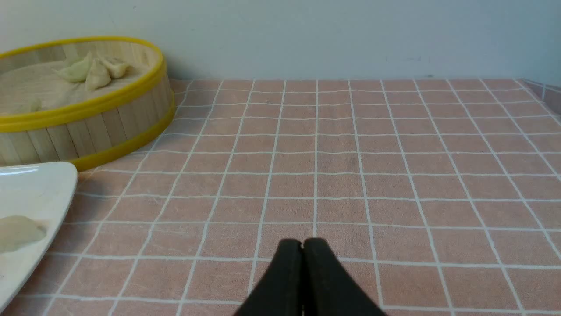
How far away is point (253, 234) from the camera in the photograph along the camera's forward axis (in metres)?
0.342

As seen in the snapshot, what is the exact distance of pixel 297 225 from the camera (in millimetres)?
348

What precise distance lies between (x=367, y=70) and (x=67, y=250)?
0.456 m

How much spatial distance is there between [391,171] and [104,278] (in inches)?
11.06

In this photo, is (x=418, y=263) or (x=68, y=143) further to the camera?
(x=68, y=143)

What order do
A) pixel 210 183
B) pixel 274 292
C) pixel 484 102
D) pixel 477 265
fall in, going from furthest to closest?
pixel 484 102 → pixel 210 183 → pixel 477 265 → pixel 274 292

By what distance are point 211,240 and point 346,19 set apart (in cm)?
37.3

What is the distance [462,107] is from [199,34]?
0.380 meters

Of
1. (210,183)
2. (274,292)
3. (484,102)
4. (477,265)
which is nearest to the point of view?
(274,292)

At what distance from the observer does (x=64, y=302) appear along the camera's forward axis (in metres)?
0.294

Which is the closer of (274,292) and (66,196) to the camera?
(274,292)

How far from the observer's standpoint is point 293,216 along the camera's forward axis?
35.9cm

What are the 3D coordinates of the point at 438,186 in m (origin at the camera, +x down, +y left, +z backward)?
(0.021, -0.146, -0.388)

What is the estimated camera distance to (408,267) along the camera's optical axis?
307 millimetres

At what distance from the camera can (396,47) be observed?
1.890 feet

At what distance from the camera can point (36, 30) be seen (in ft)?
1.948

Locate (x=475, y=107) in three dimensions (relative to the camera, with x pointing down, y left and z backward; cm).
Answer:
(-7.5, -24.2, -52.0)

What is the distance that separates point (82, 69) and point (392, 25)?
433mm

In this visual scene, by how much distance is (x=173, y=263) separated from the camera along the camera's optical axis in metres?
0.320

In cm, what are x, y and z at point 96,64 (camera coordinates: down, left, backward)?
(-14.1, 26.9, -56.0)

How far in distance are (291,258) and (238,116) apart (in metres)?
0.435

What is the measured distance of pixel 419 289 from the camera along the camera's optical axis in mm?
290

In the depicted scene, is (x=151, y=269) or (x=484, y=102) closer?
(x=151, y=269)
